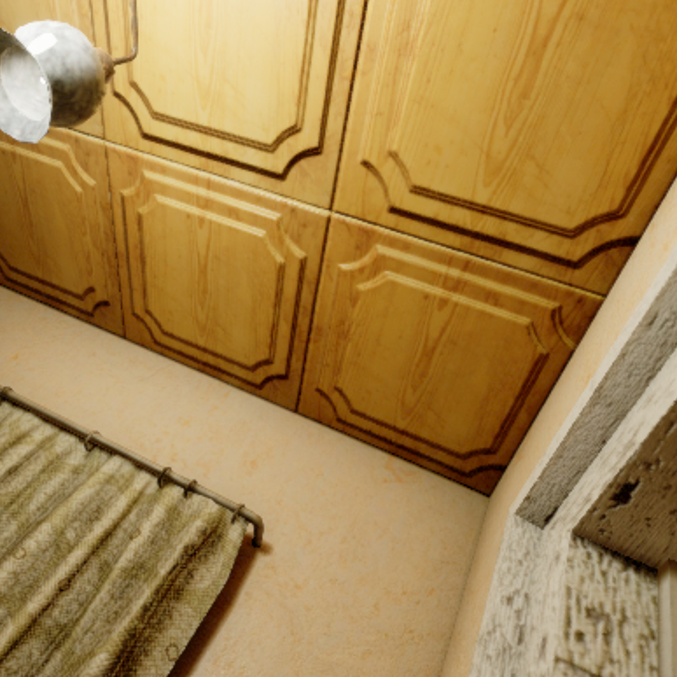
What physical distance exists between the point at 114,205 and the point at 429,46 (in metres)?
1.19

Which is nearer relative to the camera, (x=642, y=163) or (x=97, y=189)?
(x=642, y=163)

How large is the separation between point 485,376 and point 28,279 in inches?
77.8

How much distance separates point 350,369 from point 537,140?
90 cm

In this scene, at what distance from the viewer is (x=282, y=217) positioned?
1762 mm

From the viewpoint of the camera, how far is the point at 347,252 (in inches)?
68.5

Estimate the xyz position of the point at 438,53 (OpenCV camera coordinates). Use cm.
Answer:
(22, -65, 139)

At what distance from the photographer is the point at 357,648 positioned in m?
1.49

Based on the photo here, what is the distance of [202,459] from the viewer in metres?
1.91

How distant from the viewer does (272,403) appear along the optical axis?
7.22ft

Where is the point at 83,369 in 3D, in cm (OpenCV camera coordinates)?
(-104, 13, 216)

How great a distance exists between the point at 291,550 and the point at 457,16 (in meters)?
1.47

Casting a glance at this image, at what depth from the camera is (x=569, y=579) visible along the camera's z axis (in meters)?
0.83

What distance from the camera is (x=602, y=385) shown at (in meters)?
0.91

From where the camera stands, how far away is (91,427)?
193 cm

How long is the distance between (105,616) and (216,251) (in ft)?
3.90

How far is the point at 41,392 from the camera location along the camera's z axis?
6.63 feet

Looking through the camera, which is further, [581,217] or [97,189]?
[97,189]

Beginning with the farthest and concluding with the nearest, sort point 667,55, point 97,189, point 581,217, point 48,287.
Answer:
1. point 48,287
2. point 97,189
3. point 581,217
4. point 667,55

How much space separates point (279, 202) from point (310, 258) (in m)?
0.20

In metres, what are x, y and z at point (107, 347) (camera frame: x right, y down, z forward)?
(-0.99, 0.04, 2.30)

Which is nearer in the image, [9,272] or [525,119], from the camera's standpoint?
[525,119]

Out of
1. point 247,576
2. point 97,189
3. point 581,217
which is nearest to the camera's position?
point 581,217
